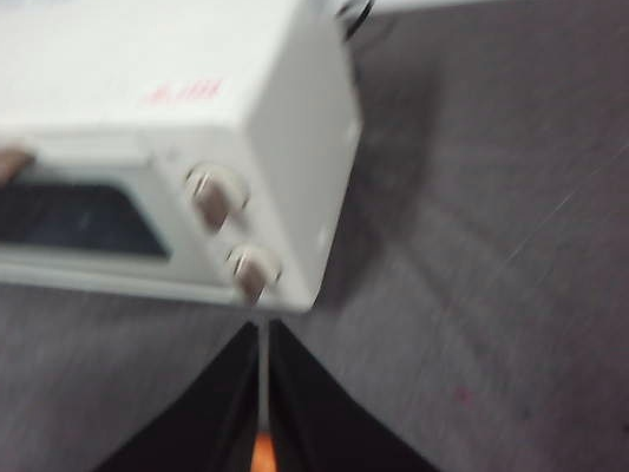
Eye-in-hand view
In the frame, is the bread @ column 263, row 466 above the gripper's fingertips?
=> No
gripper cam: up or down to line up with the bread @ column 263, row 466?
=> Down
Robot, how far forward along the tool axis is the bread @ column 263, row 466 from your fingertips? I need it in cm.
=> Around 13.5 cm
